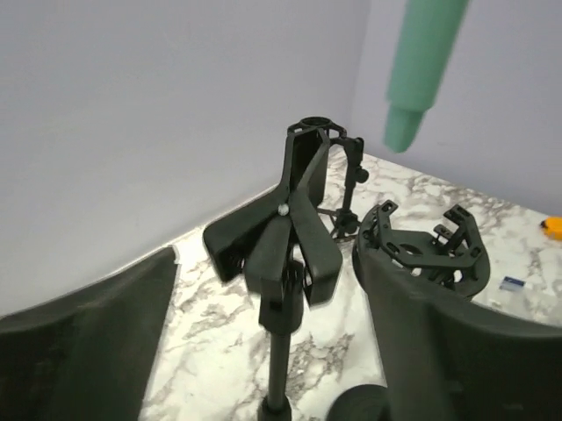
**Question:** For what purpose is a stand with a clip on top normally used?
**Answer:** Holding an item in place

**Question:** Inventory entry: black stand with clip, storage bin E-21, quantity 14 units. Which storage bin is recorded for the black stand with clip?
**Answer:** E-21

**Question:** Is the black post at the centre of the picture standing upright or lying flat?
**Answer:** Standing upright

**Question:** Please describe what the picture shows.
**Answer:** Several black stand-like and clamp-like objects are on a pale, marble-patterned surface against a plain light wall, with a blurred green object at the upper right and dark blurred gripper fingers at the lower corners.

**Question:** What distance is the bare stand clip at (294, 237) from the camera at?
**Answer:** 125 mm

